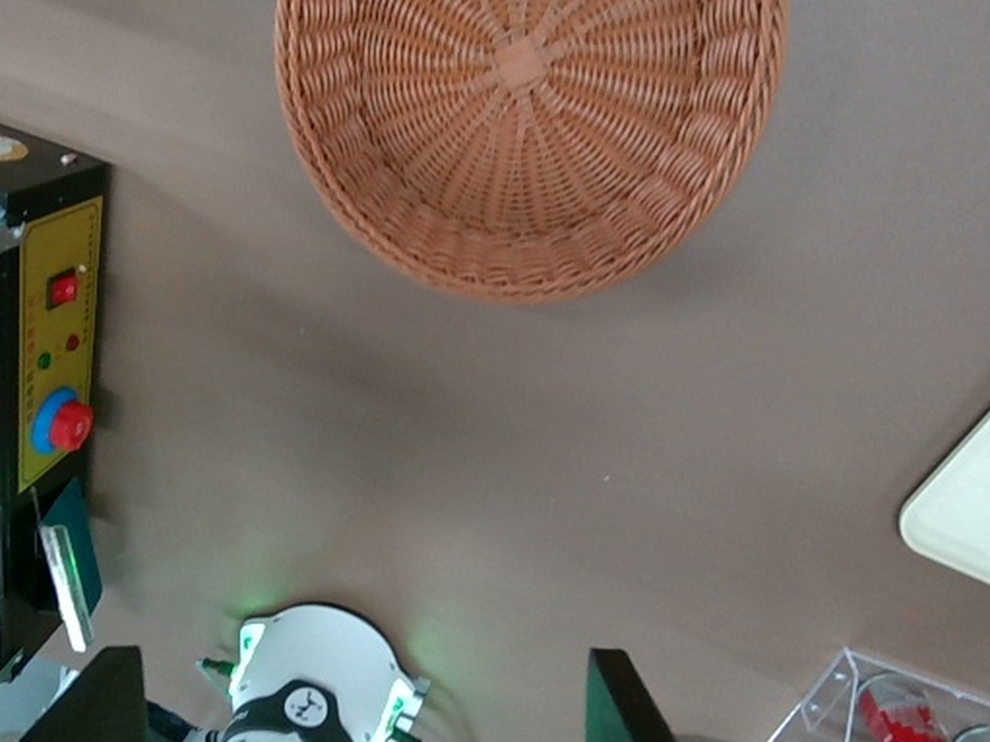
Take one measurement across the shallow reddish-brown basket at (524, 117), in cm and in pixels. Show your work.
Actual size ≈ 28.2 cm
Opposite edges: (289, 123), (762, 123)
Size in the image = 762 − 289 = 473 px
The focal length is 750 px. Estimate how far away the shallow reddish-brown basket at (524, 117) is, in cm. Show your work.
Depth = focal length × actual size / size in the image = 750 × 28.2 / 473 = 44.7 cm
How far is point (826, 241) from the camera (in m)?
0.497
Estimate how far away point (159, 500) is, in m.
0.728
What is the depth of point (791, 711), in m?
0.690
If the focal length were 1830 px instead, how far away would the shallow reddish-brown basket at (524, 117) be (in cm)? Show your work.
Depth = focal length × actual size / size in the image = 1830 × 28.2 / 473 = 109.1 cm
